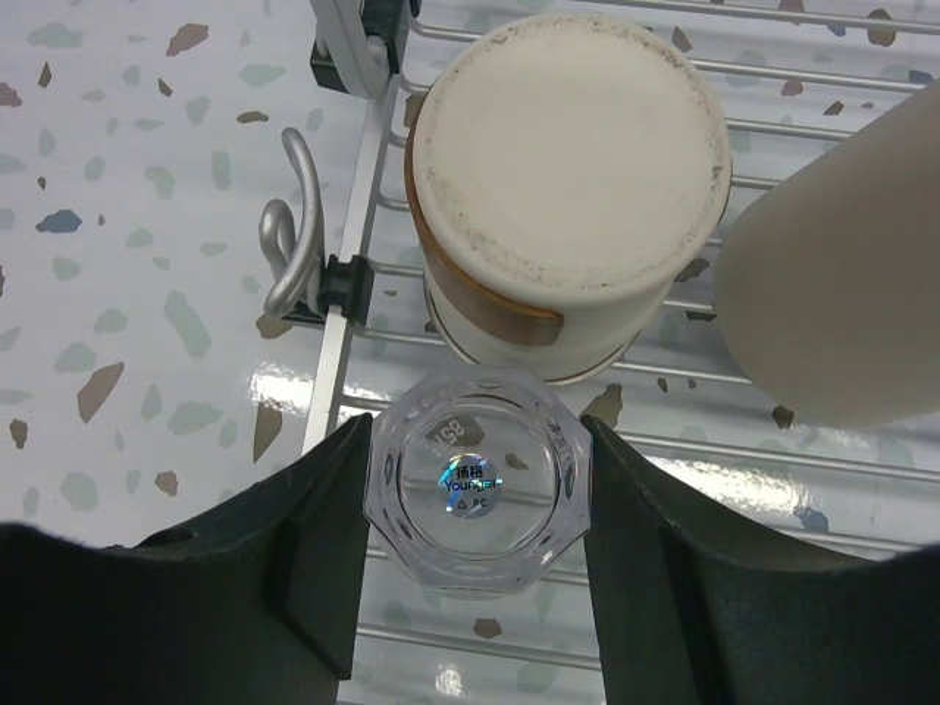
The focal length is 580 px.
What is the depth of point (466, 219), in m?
0.11
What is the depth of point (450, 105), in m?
0.12
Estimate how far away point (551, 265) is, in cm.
11.0
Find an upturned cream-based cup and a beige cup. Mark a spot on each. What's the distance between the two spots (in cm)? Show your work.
Upturned cream-based cup: pixel (566, 147), depth ≈ 11.3 cm
Beige cup: pixel (837, 294), depth ≈ 13.9 cm
Gap in the image plane ≈ 7.5 cm
Depth gap = 13.9 - 11.3 = 2.6 cm
Distance = √(gap in the image plane² + depth gap²) = √(7.5² + 2.6²) = 7.9 cm
